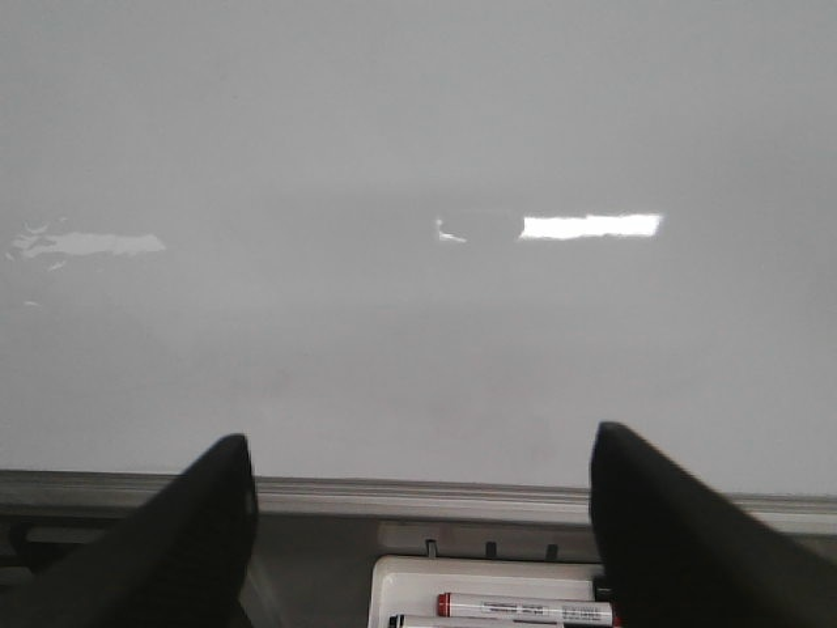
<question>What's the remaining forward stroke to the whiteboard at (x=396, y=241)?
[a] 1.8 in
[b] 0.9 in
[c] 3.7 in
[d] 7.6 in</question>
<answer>d</answer>
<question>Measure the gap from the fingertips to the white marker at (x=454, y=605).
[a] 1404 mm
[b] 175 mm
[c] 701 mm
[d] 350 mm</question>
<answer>d</answer>
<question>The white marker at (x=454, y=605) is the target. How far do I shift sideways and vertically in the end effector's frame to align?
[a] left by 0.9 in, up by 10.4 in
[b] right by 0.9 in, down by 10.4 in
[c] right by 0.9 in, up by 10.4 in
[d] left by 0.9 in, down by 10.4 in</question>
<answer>b</answer>
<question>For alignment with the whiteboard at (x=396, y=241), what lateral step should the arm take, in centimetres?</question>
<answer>Left by 1.1 cm</answer>
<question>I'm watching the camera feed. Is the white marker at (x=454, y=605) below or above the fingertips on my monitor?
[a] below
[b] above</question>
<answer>a</answer>
